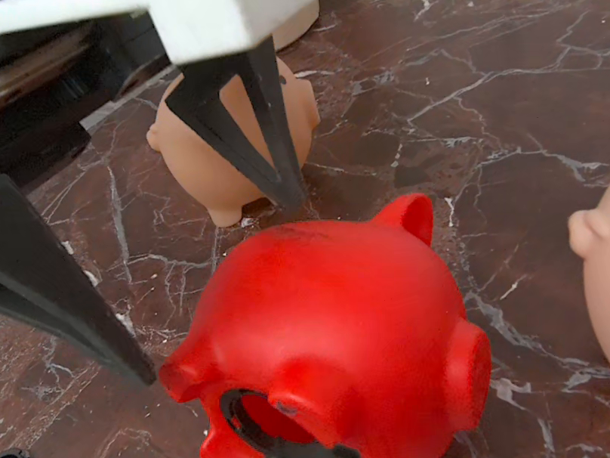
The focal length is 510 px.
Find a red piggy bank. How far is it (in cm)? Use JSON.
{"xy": [334, 347], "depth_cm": 16.3}
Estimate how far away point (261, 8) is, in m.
0.110
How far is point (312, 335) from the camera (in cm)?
16.5
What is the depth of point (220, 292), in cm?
19.2
